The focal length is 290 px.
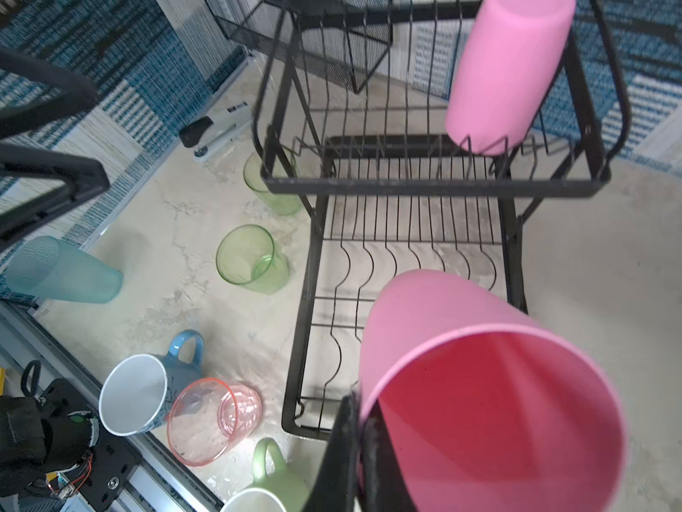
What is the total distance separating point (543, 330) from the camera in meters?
0.073

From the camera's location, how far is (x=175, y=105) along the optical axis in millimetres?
675

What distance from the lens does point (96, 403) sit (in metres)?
0.460

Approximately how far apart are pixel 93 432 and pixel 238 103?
0.604m

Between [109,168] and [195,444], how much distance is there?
21.10 inches

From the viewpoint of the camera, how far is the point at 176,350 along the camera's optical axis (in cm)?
38.2

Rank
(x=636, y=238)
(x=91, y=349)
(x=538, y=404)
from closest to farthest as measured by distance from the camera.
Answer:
(x=538, y=404) → (x=636, y=238) → (x=91, y=349)

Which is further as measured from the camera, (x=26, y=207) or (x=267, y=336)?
(x=267, y=336)

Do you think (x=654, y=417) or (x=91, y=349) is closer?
(x=654, y=417)

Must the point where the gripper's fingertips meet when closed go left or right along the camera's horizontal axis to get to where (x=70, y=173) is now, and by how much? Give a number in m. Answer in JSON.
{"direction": "left", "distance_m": 0.132}

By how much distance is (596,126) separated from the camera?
20.7 centimetres

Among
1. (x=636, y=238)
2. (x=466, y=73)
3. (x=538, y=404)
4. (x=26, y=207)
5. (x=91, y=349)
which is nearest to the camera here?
(x=538, y=404)

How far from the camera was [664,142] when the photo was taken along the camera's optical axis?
0.424 metres

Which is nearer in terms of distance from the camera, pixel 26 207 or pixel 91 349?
pixel 26 207

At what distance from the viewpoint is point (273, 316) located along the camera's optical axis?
465 mm

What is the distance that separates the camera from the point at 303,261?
49.1cm

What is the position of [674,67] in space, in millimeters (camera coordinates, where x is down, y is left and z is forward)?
(-236, -448, 356)

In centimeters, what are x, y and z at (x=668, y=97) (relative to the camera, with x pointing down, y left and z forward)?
(-21.3, -47.3, 38.2)

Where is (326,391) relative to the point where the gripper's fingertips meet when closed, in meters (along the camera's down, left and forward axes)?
(0.128, 0.025, 0.315)

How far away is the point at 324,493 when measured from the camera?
0.062 m

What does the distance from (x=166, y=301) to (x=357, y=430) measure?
1.708 feet

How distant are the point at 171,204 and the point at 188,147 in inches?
4.98

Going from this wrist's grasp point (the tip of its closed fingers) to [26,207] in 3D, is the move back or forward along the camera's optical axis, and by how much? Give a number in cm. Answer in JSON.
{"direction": "forward", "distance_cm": 4.5}

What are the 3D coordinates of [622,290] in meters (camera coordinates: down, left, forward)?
(0.046, -0.404, 0.388)

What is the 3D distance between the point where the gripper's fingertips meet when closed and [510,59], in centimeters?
24.2

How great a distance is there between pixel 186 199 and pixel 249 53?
0.398m

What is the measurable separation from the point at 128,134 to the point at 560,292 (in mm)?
841
